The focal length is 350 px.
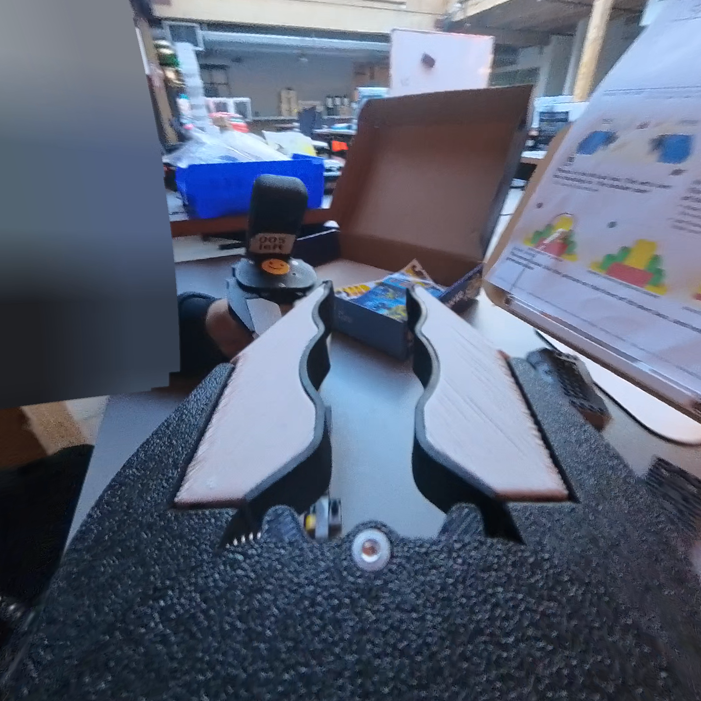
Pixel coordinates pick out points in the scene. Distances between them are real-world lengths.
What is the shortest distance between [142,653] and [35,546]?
449 mm

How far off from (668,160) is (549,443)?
0.378m

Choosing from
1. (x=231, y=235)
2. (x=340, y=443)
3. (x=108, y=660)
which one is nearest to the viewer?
(x=108, y=660)

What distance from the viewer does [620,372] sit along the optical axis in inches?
11.97

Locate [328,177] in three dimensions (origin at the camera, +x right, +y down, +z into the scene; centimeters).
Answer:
(-5.8, -46.7, 92.0)

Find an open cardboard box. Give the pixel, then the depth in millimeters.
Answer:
(426, 186), 597 millimeters

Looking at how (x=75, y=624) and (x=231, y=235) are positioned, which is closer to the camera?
(x=75, y=624)

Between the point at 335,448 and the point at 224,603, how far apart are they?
28.3 cm

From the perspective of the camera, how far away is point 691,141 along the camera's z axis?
27.5 cm

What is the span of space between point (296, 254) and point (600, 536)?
2.095ft

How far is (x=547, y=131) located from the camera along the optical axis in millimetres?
3313

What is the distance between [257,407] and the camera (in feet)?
0.272

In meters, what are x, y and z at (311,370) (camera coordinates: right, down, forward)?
(-0.010, 0.005, 0.096)

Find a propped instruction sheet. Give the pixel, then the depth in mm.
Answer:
[663,222], 286 mm

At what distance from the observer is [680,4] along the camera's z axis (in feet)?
1.030

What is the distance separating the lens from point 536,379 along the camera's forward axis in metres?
0.087

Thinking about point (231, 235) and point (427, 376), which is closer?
point (427, 376)

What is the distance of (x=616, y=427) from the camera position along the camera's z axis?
32.8 centimetres

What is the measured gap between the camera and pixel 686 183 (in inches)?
10.82
